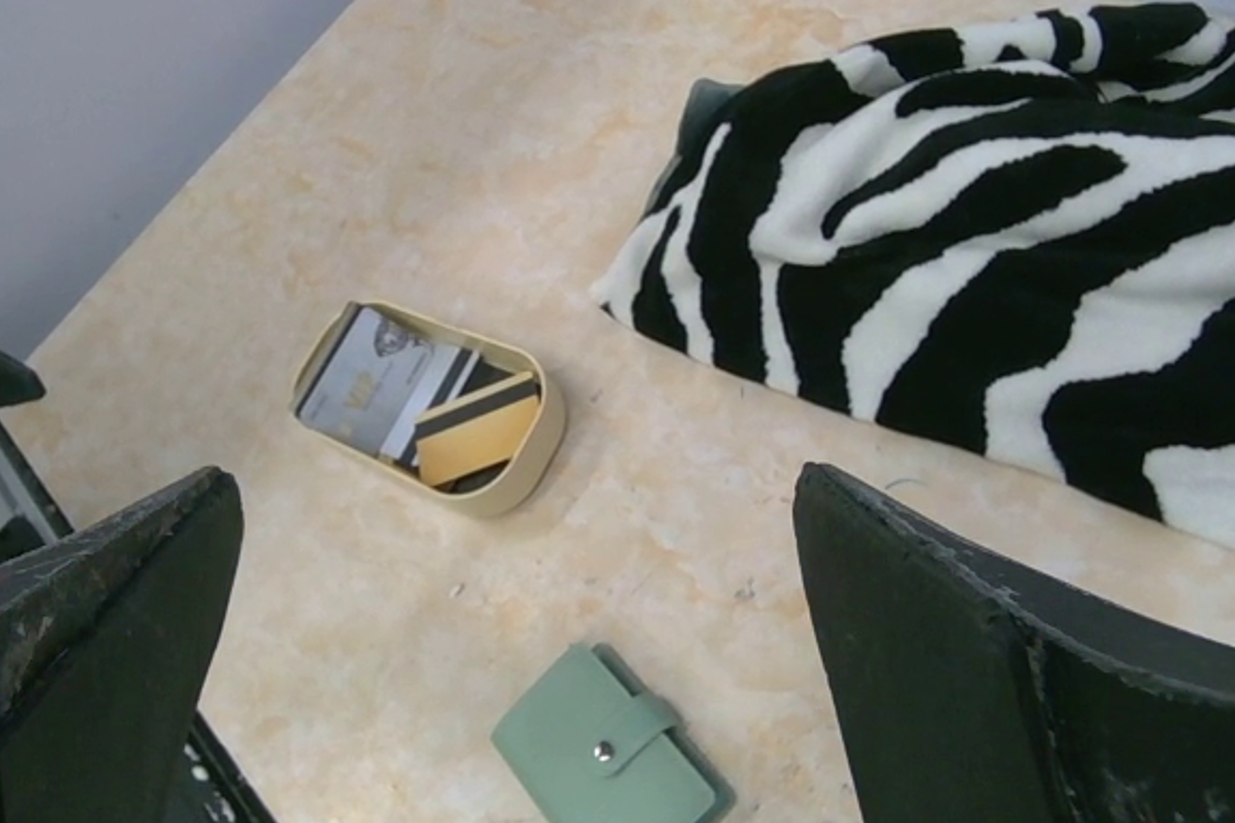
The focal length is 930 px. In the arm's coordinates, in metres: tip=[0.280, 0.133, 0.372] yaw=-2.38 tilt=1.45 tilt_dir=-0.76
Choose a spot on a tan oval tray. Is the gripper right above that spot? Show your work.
Tan oval tray: pixel (522, 480)
Going straight down, the gripper lands at: (811, 788)
Gap right in the picture ~ -0.138 m
Gap up in the picture ~ 0.170 m
Picture right, in the arm's axes = (cos(yaw), sin(yaw)) = (cos(-2.38), sin(-2.38)) = (-0.724, -0.690)
Picture up, in the arm's axes = (-sin(yaw), cos(yaw)) = (0.690, -0.724)
Move = gap right * picture right + gap up * picture up = -0.138 * (-0.724, -0.690) + 0.170 * (0.690, -0.724) = (0.217, -0.028) m
Target = tip + move = (0.280, 0.133) + (0.217, -0.028) = (0.497, 0.105) m
Distance to move = sqrt(0.217**2 + (-0.028)**2) = 0.219 m
Lined up (within 0.02 m)? 0.219 >= 0.02, so no
